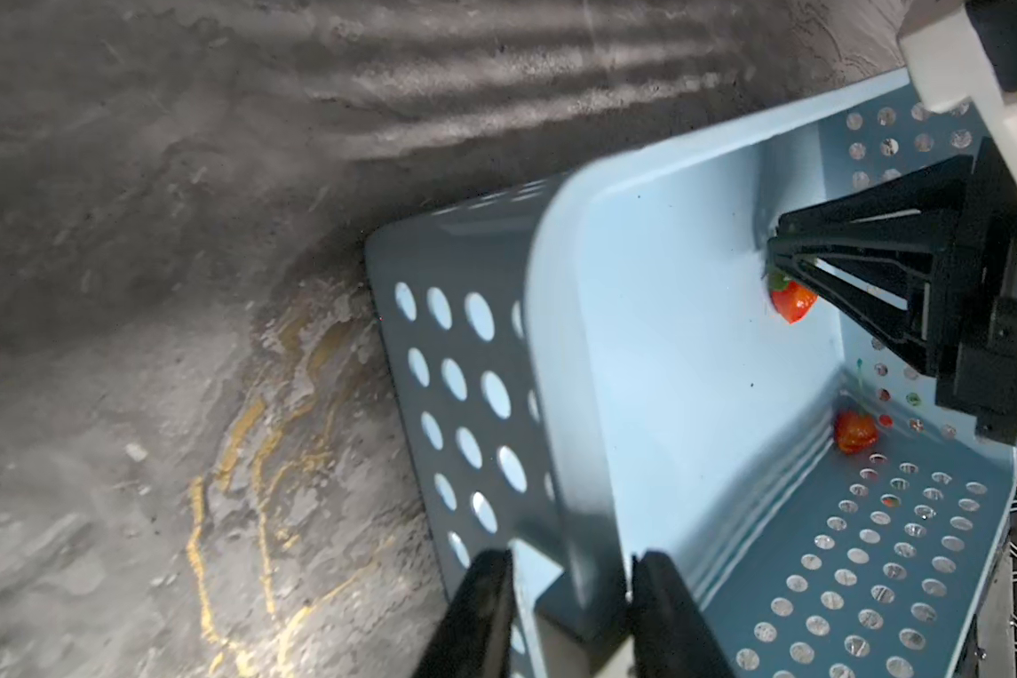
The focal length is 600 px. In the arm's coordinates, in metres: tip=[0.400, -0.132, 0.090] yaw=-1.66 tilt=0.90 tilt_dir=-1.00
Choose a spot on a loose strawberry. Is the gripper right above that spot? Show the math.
Loose strawberry: pixel (854, 432)
Spot straight below the gripper: (568, 590)
Offset right in the picture: about 0.279 m
Offset up in the picture: about -0.034 m, ignoring height (the point only appears above the landing spot because of the viewpoint)
Picture right, in the arm's axes = (cos(yaw), sin(yaw)) = (cos(-1.66), sin(-1.66)) = (-0.089, -0.996)
Picture up, in the arm's axes = (-sin(yaw), cos(yaw)) = (0.996, -0.089)
Move = offset right * picture right + offset up * picture up = 0.279 * (-0.089, -0.996) + (-0.034) * (0.996, -0.089) = (-0.059, -0.275) m
New position = tip + move = (0.400, -0.132) + (-0.059, -0.275) = (0.341, -0.407) m
Length of the move = sqrt((-0.059)^2 + (-0.275)^2) = 0.281 m
Lined up (within 0.02 m)? 0.281 >= 0.02, so no
